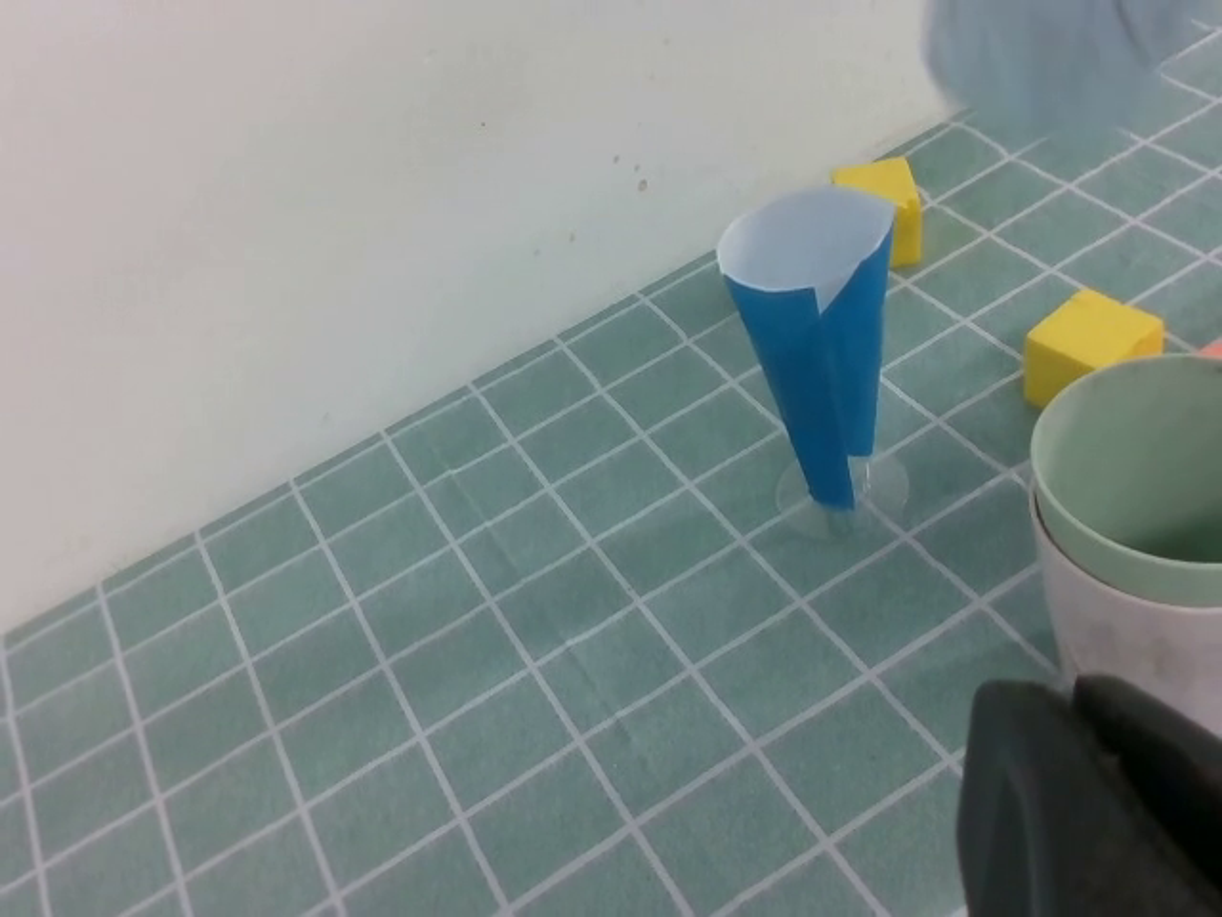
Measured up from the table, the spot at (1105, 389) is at 100 mm.
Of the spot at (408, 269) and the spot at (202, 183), the spot at (408, 269) is lower.
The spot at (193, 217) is 138 mm above the table.
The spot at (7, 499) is 61 mm above the table.
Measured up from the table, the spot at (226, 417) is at 46 mm.
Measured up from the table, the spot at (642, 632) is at 0 mm.
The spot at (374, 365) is 33 mm above the table.
